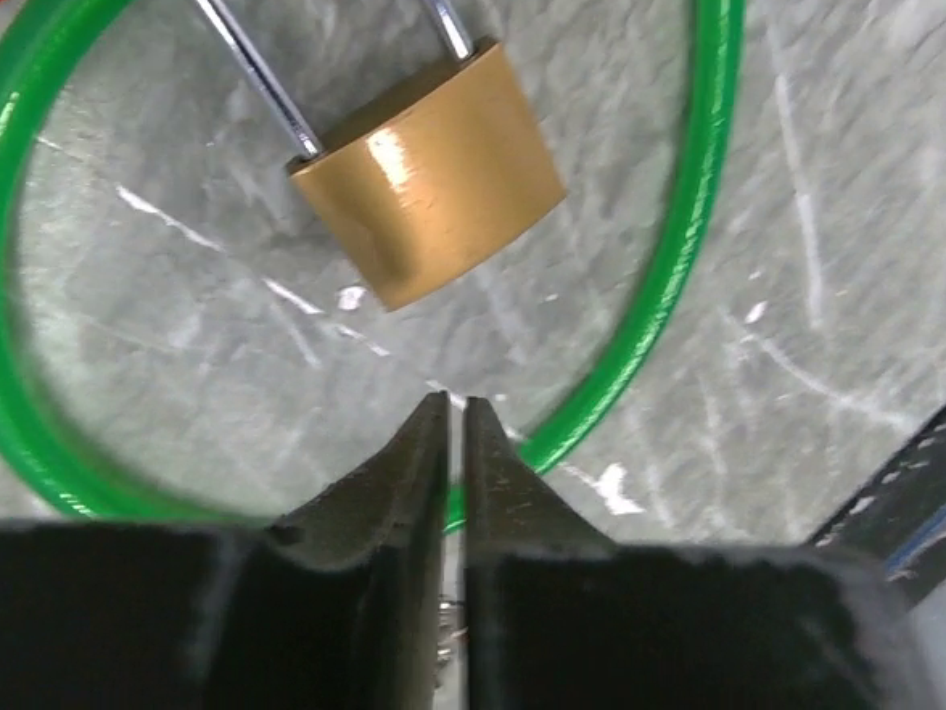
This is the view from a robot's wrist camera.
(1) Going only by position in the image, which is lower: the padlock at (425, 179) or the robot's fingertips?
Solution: The robot's fingertips.
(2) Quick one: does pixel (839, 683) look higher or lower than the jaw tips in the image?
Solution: Lower.
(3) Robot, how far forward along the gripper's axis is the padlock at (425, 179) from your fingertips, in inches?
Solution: 1.8 inches.
